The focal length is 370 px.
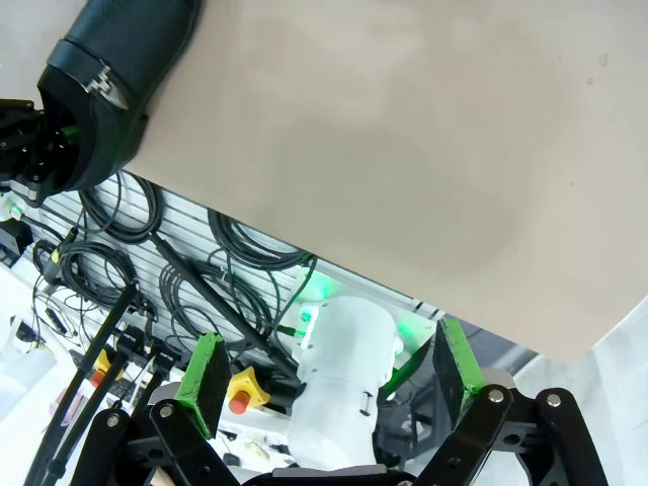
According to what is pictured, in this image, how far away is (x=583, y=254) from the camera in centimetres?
29.0

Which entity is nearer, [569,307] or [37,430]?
[569,307]

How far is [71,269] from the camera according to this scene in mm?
679

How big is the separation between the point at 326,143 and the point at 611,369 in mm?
1454

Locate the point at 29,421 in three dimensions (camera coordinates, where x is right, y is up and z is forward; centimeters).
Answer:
(-102.4, -58.7, 87.1)

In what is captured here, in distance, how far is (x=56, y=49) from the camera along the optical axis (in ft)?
0.631

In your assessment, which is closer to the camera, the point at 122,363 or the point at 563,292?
the point at 563,292

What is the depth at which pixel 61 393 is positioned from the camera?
3.129 feet

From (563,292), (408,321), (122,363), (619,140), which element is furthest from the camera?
(122,363)

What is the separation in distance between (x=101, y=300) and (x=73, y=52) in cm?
67.7

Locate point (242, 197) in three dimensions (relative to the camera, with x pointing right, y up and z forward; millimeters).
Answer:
(-78, 52, 339)

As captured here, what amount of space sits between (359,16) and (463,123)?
4.34 inches

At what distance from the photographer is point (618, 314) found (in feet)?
1.042

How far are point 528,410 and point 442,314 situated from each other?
0.497 meters

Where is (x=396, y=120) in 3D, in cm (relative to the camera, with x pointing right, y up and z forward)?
(5.5, 10.1, 26.5)

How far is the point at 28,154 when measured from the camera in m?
0.213

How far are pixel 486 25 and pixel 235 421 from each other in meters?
0.817

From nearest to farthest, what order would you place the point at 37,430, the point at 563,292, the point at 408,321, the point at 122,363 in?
the point at 563,292
the point at 408,321
the point at 122,363
the point at 37,430

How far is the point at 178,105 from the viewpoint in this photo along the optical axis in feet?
0.962

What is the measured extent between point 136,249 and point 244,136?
0.445 meters

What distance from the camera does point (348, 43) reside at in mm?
237

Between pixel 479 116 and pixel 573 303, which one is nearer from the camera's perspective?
pixel 479 116

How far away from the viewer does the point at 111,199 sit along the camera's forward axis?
568 mm
